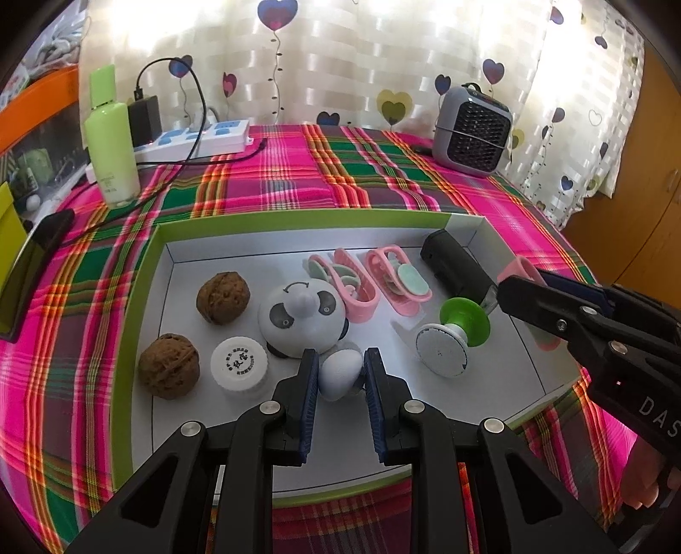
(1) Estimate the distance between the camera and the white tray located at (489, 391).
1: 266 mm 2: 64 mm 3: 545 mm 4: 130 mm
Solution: 4
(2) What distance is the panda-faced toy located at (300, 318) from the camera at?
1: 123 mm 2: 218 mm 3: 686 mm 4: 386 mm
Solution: 1
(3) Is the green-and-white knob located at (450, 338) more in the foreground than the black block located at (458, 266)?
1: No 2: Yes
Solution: 2
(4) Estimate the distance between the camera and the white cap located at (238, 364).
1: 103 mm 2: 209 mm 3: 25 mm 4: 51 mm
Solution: 1
